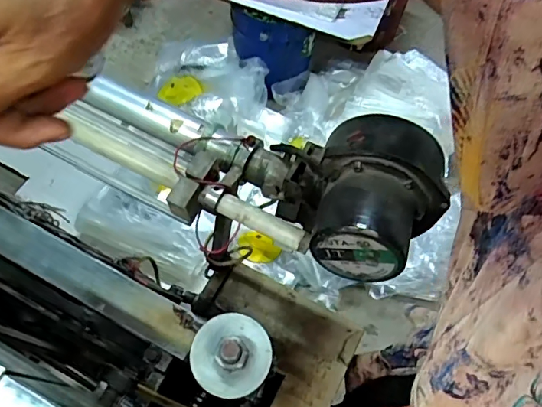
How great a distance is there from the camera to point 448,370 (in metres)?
0.281

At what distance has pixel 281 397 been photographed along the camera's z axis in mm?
486

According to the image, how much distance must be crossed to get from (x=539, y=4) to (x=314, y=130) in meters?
1.482

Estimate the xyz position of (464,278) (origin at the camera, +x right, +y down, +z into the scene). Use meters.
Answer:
(0.121, 0.047, 0.294)

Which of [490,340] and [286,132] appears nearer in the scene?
[490,340]

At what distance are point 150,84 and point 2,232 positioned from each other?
177.5 centimetres

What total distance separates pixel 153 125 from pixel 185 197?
11.6cm

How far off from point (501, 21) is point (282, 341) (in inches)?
15.03

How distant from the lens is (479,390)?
0.869 ft

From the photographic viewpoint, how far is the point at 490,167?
0.276 metres

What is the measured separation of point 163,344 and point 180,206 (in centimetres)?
13.5

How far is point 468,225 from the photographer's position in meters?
0.301

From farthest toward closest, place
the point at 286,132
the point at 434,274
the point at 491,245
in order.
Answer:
the point at 286,132 > the point at 434,274 > the point at 491,245

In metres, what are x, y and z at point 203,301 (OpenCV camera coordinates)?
(-0.076, 0.110, 0.528)

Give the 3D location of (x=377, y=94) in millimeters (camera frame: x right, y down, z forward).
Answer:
(381, -389, 1684)

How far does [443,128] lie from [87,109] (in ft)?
4.242

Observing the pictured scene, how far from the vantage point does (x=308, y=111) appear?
1.699 metres

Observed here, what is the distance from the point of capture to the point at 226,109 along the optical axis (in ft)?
5.555

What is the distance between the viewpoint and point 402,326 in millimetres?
1442

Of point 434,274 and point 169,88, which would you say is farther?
point 169,88

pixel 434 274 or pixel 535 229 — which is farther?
pixel 434 274

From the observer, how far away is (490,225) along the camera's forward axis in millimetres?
278

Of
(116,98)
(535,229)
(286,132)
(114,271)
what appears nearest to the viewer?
(535,229)
